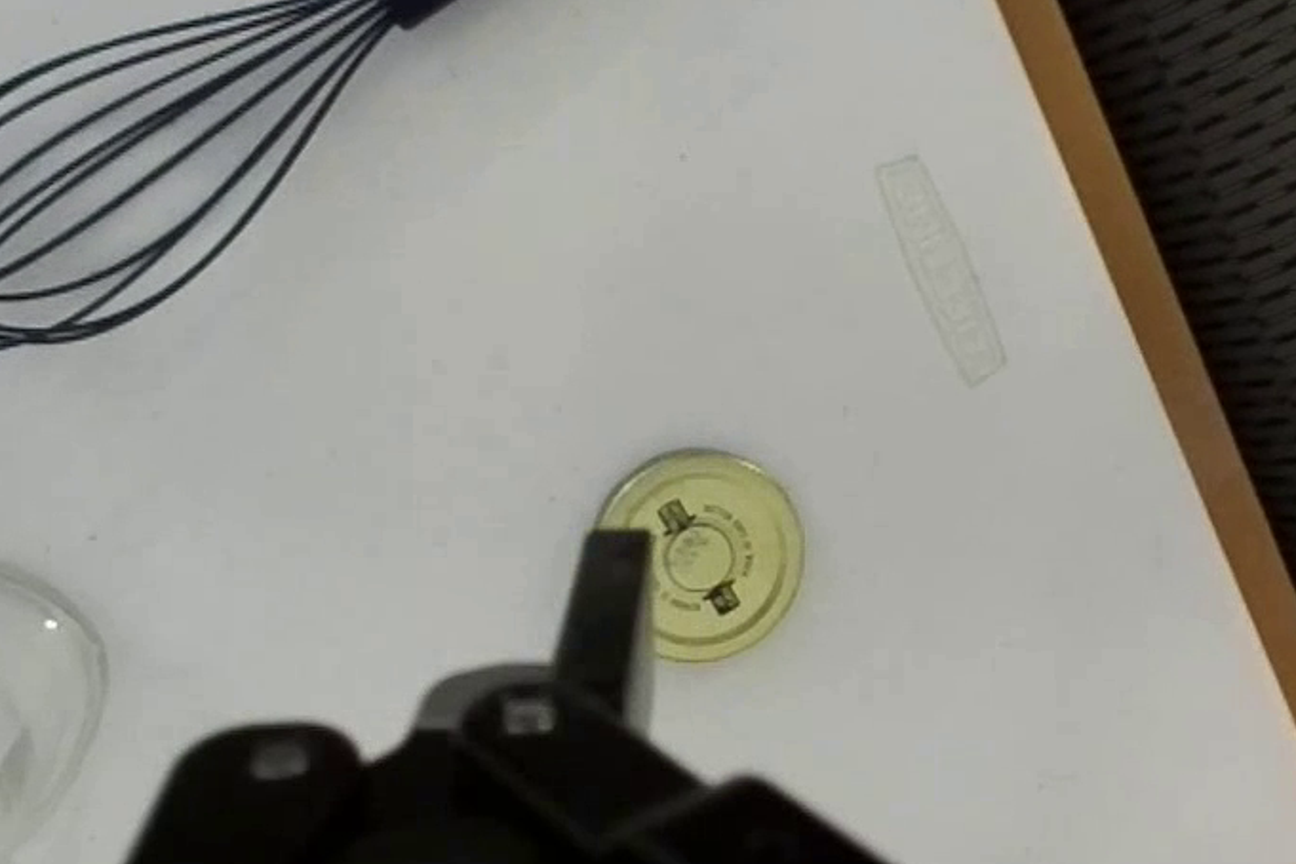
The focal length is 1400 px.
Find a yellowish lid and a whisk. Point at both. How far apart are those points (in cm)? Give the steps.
Yellowish lid: pixel (701, 499), depth ≈ 43.0 cm
Whisk: pixel (92, 185), depth ≈ 38.1 cm
Offset in the image plane ≈ 18.5 cm
Depth offset = 43.0 − 38.1 = 4.9 cm
Straight-line distance = √(offset in the image plane² + depth offset²) = √(18.5² + 4.9²) = 19.1 cm
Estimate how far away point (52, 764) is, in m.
0.367
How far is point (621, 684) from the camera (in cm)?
12.7
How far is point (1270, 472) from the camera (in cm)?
57.5
